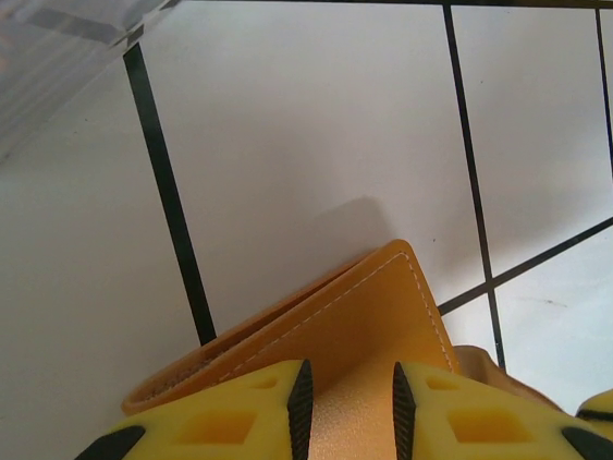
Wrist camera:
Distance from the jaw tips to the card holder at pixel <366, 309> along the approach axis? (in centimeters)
2 centimeters
